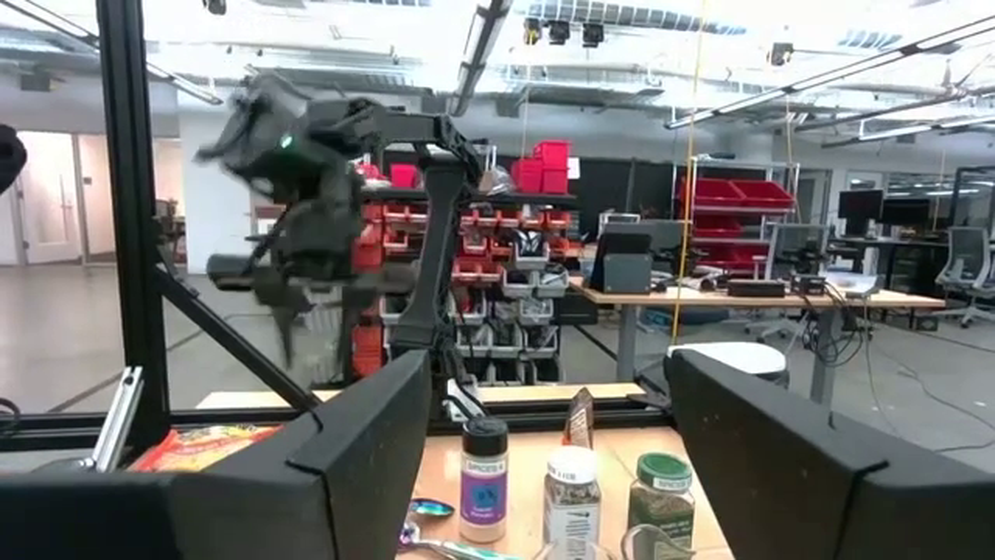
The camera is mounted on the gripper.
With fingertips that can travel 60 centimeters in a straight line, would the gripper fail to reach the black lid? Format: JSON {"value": false}
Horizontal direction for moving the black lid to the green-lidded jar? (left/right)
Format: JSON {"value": "right"}
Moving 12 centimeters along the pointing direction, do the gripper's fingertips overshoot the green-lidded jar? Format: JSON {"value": false}
